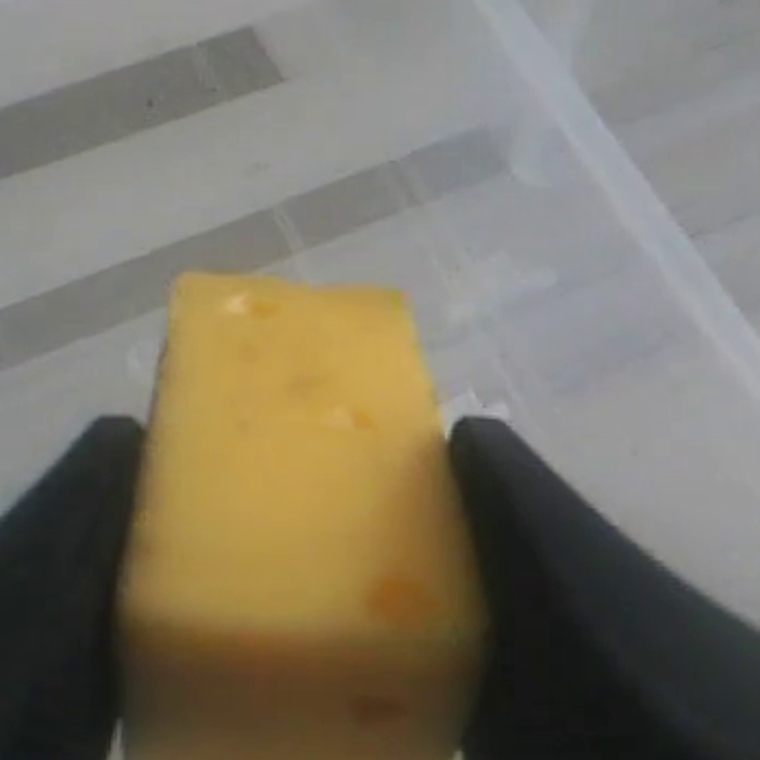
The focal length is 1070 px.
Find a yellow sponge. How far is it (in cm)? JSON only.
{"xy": [298, 583], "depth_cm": 9.4}
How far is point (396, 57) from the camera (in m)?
0.195
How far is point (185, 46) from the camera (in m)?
0.149
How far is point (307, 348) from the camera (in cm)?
12.1
